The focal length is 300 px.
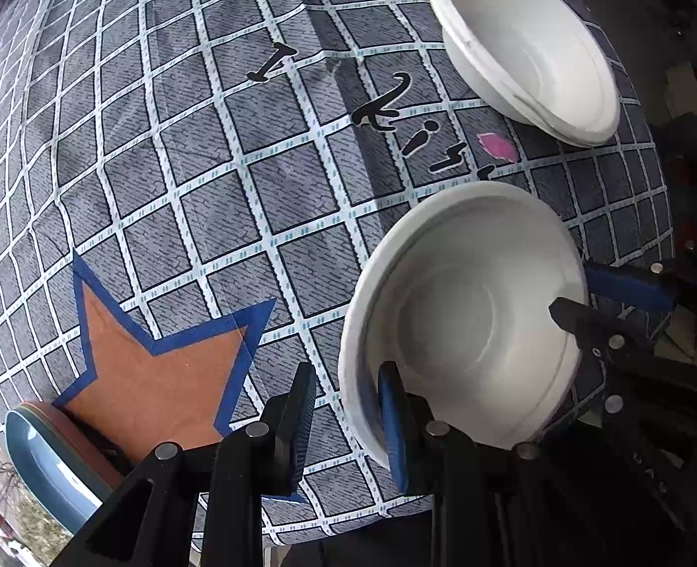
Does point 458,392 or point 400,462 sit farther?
point 458,392

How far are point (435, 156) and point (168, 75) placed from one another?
148 millimetres

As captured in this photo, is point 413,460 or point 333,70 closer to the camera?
point 413,460

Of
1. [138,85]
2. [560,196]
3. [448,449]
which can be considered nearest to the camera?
[448,449]

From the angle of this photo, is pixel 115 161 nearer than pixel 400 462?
No

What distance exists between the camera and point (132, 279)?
0.395ft

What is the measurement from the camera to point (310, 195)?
134 mm

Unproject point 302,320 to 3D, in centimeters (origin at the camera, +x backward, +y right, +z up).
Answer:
(-13.8, -2.1, -1.7)

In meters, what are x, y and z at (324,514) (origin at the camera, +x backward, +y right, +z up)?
(-0.147, -0.015, -0.140)

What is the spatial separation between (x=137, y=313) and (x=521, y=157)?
22.7cm

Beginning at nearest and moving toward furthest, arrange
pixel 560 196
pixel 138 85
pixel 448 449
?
1. pixel 448 449
2. pixel 138 85
3. pixel 560 196

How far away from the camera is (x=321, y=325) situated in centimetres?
14.0

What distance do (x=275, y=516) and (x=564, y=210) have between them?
269mm

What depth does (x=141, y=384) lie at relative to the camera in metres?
0.125

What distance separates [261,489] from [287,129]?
0.140m

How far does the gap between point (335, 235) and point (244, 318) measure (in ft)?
0.184

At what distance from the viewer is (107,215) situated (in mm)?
114

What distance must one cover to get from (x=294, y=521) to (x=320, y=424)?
0.078m

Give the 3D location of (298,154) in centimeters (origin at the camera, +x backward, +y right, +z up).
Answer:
(-13.1, -2.3, 6.0)

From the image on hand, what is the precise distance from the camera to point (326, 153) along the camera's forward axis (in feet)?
0.436

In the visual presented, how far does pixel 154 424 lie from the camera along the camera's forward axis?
127 mm

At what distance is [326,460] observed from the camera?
146 mm

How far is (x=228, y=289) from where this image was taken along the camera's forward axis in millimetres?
131
